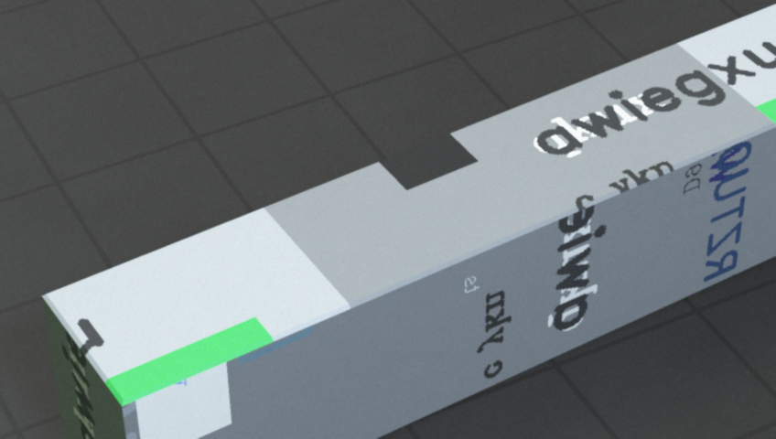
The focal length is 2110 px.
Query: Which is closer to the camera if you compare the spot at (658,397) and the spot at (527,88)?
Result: The spot at (658,397) is closer to the camera.
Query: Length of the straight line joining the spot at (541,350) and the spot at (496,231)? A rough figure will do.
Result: Around 0.04 meters.
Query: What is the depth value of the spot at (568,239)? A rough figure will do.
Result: Maybe 0.47 meters.
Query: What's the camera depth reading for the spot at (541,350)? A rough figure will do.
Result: Looks like 0.49 meters.
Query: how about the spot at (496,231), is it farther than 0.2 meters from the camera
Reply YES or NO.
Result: YES.
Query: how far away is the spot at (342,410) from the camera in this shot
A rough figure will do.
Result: 0.46 meters or so.
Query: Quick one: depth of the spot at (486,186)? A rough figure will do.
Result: I'd estimate 0.47 meters.
